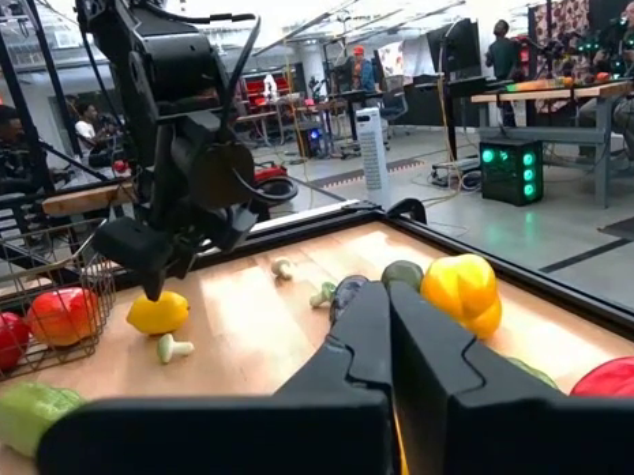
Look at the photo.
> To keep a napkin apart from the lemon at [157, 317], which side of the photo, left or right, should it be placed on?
right
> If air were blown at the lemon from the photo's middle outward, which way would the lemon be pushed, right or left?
left
